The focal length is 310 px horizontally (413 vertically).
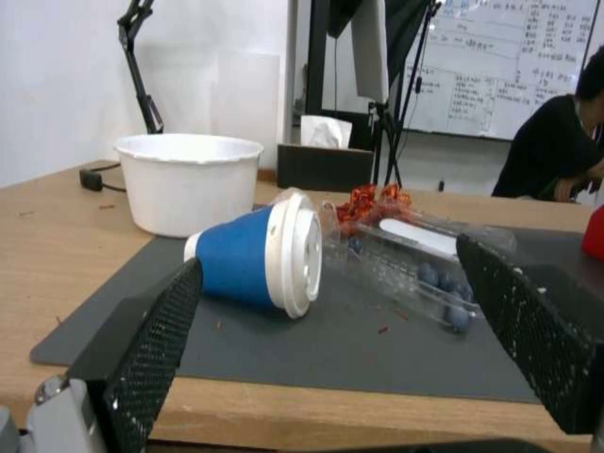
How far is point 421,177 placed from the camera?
9.338 ft

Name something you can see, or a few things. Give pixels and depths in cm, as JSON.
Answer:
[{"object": "whiteboard", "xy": [503, 70], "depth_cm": 241.8}]

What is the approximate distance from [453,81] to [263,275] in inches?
105.34

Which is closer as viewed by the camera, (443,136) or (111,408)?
(111,408)

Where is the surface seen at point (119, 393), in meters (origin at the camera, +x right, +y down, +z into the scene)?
(-0.042, 0.029, 0.070)

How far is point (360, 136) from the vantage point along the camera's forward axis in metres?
2.563

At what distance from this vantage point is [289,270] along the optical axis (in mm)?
250

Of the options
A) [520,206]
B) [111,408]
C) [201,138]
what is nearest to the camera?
[111,408]

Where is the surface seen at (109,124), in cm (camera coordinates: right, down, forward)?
(-50.2, -20.6, 79.3)

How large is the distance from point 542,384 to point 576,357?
0.043ft

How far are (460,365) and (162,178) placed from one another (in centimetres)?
36.9

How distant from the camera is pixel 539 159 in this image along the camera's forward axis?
1597 millimetres

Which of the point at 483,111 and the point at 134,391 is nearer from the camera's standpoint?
the point at 134,391

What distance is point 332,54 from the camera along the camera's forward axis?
252.2 centimetres

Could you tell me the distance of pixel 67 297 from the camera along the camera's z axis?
0.305 metres

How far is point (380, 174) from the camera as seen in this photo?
8.567 feet

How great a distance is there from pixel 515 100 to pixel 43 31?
2986mm

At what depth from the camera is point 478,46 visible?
2.375 m
